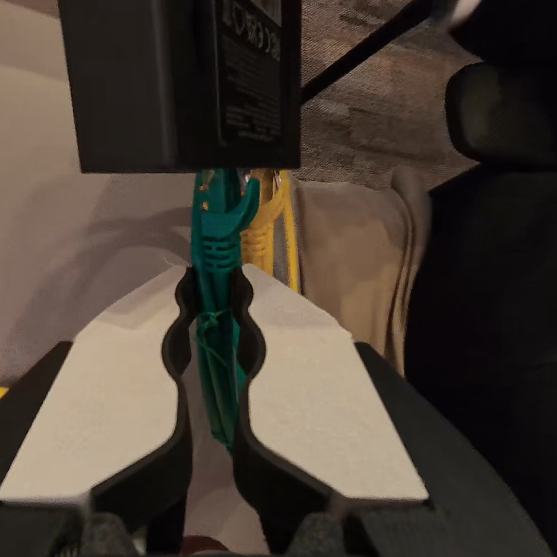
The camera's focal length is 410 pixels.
[request] Find the distance between the black switch @ (150, 24) and the camera. Report lengths in mm.
[reply] 71 mm
[request] Along the viewing direction, how far away is the spot at pixel (483, 414) (mm)?
[reply] 295 mm
[request] How much distance separates the camera from the spot at pixel (389, 510) (mm)?
[reply] 63 mm
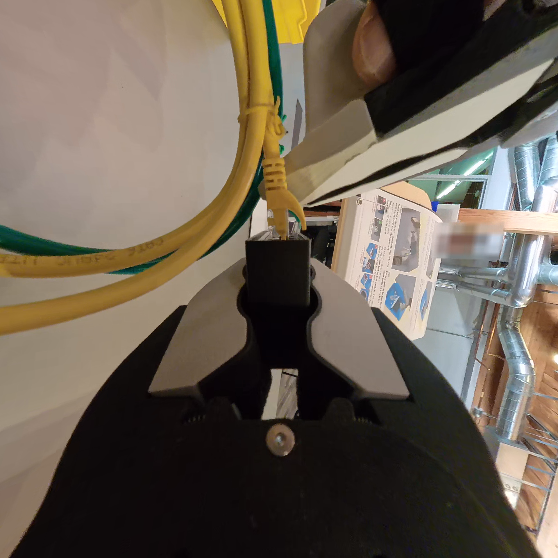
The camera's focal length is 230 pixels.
[request] Find the distance between the black switch @ (277, 271) and the camera. Report lengths in mm.
[reply] 86 mm
[request] Along the viewing direction, how far away is the spot at pixel (389, 365) (mm)?
[reply] 70 mm
[request] How much distance separates the camera from the spot at pixel (20, 203) (mm)?
[reply] 140 mm
